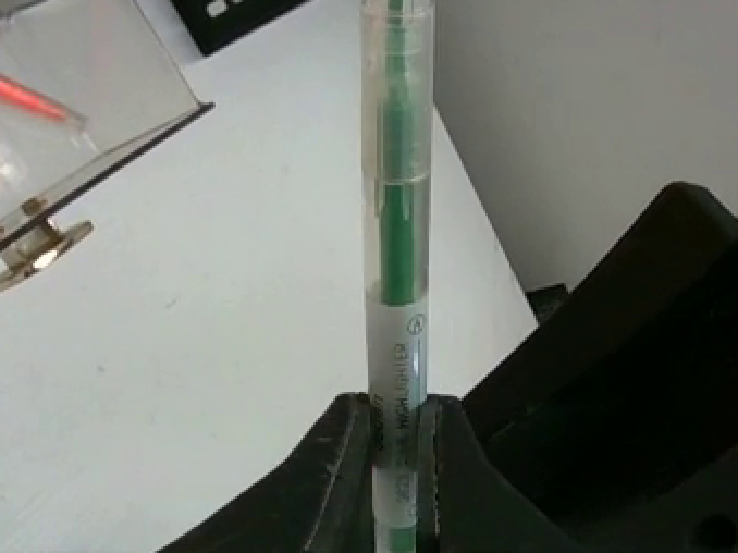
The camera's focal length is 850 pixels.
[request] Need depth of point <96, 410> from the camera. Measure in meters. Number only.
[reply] 0.426
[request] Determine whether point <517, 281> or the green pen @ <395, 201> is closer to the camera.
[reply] green pen @ <395, 201>
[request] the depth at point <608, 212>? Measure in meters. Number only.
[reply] 0.841
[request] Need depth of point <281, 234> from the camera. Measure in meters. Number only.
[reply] 0.575
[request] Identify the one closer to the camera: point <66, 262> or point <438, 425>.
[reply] point <438, 425>
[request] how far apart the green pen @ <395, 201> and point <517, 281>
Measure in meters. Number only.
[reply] 0.738
